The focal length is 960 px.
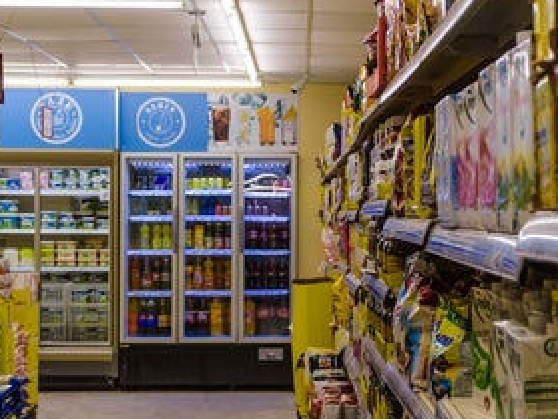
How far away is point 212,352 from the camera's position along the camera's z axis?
30.4 ft

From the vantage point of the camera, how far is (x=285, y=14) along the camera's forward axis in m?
7.57

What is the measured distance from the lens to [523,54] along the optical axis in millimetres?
1394

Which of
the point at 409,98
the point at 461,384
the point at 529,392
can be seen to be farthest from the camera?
the point at 409,98

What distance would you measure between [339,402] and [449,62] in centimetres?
206

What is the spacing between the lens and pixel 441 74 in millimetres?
2979

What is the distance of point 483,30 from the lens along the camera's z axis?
2190 millimetres

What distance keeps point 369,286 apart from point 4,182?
259 inches

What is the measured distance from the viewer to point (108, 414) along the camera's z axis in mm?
8162

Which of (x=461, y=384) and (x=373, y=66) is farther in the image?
(x=373, y=66)

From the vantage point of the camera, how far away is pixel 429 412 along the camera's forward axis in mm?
2040

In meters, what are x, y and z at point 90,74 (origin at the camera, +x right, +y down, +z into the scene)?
(-2.03, -1.46, 10.64)

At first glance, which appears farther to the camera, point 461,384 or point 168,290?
point 168,290

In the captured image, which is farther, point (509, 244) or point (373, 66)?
point (373, 66)

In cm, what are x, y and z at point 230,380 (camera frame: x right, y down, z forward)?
(-46, 164, 924)

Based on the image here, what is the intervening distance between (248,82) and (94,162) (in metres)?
2.06

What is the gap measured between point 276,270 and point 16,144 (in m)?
2.73

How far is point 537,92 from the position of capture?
1244 millimetres

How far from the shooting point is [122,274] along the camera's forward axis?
9260mm

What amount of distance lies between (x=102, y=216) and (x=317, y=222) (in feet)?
7.29

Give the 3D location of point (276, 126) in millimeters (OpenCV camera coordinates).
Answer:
(-22, -836, 9763)

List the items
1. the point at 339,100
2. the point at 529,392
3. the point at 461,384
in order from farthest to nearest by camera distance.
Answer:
the point at 339,100, the point at 461,384, the point at 529,392

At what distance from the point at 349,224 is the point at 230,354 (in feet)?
14.8
